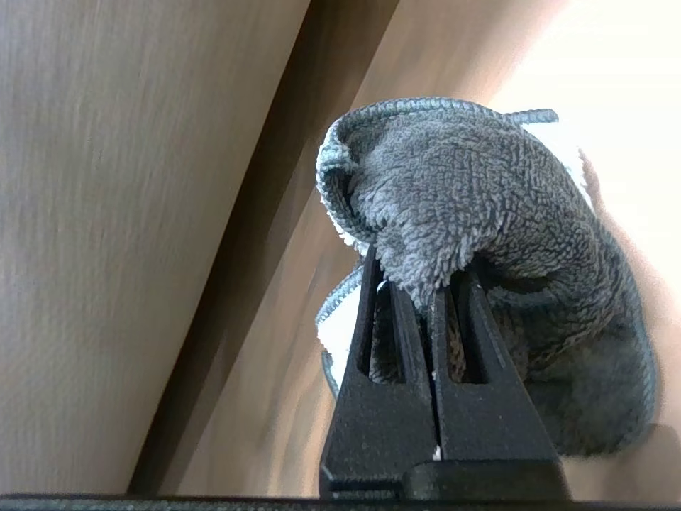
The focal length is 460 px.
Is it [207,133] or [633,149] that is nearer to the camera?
[633,149]

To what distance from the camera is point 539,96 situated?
14.3cm

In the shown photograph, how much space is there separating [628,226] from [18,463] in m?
0.26

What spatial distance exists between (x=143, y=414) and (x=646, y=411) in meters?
0.23

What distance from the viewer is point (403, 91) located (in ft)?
0.60

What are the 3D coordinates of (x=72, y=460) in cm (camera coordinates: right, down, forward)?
(-12.7, 9.7, 22.6)

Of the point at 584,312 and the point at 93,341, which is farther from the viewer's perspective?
the point at 93,341

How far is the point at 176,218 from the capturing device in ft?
0.65

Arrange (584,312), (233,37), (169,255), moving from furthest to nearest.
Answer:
1. (169,255)
2. (233,37)
3. (584,312)

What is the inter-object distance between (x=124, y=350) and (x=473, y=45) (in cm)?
19.5

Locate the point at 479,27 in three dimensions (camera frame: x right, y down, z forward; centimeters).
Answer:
(4.9, -8.1, 15.8)

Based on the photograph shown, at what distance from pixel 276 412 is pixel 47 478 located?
0.11 metres

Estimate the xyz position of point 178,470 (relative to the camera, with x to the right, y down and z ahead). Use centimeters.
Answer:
(-9.9, 13.2, 28.8)

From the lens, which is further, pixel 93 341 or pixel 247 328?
pixel 247 328

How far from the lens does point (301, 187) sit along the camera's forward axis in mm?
219

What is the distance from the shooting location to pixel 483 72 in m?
0.16

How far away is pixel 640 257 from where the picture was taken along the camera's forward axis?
12.3cm

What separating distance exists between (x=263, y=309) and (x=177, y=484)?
139mm

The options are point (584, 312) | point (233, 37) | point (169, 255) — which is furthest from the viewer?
point (169, 255)

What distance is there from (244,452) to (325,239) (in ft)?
0.41

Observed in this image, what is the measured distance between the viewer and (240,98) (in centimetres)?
18.6

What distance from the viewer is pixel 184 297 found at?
0.23 metres

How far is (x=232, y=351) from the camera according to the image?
253mm
